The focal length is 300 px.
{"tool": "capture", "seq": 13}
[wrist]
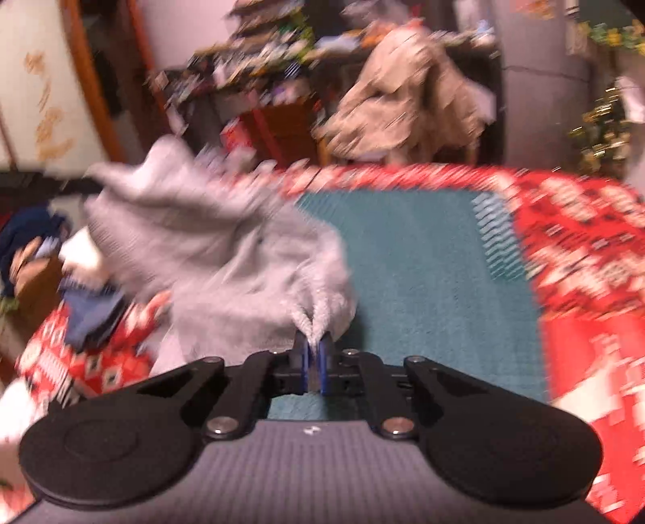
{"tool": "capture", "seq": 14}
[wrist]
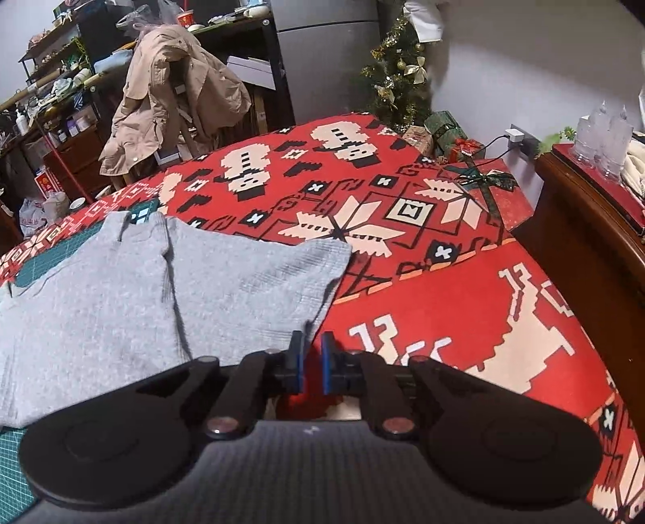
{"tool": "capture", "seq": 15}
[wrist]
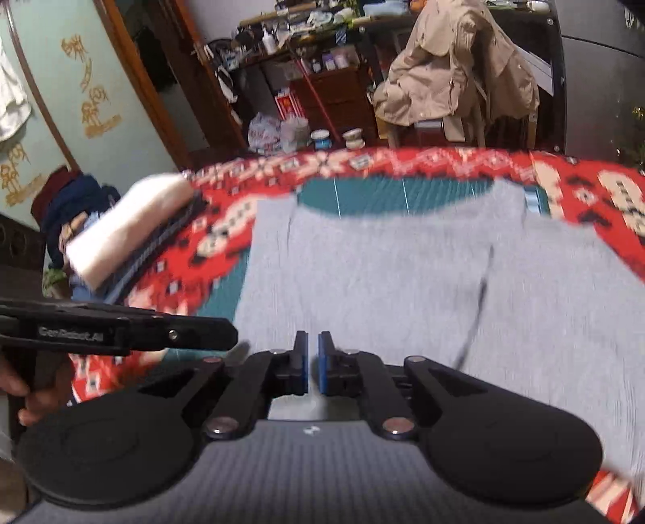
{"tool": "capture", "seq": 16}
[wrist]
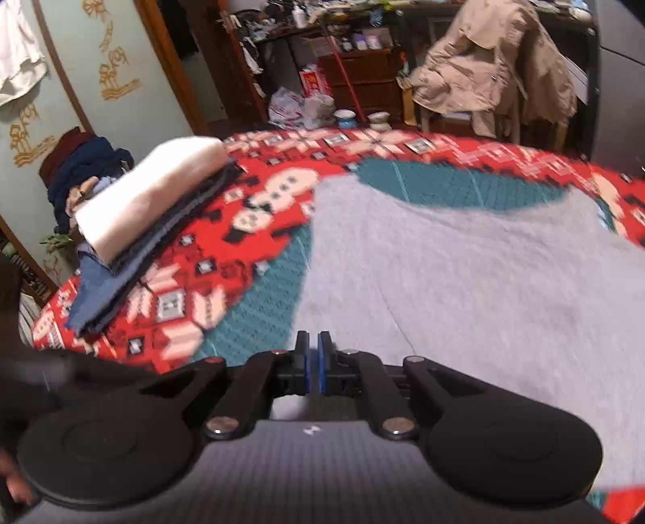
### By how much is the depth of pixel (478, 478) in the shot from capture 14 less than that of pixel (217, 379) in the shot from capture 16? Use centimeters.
4 centimetres

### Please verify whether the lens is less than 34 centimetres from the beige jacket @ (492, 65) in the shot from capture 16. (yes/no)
No

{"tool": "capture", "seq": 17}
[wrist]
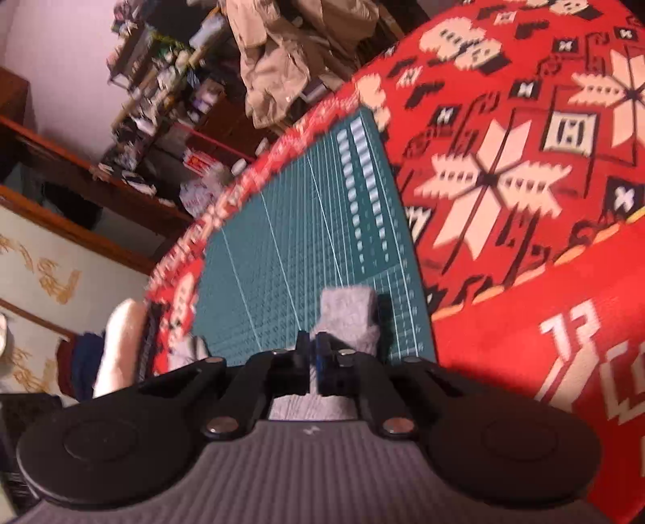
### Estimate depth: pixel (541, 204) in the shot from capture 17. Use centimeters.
11 centimetres

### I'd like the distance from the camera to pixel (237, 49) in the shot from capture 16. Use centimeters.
161 centimetres

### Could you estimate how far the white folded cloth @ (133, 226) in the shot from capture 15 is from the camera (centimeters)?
36 centimetres

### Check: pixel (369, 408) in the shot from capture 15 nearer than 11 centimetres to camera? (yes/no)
Yes

